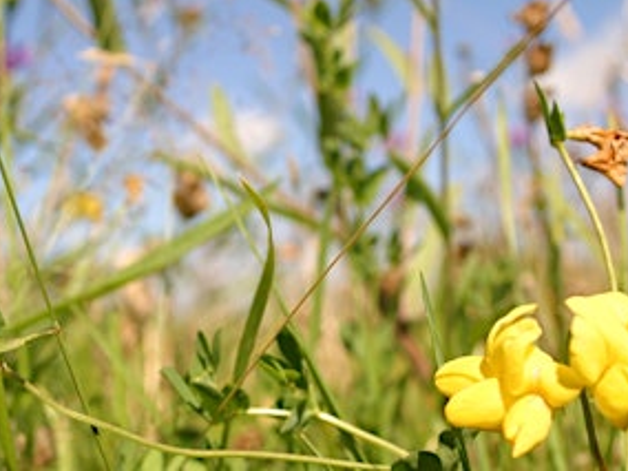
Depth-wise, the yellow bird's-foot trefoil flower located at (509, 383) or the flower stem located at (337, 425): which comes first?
The yellow bird's-foot trefoil flower
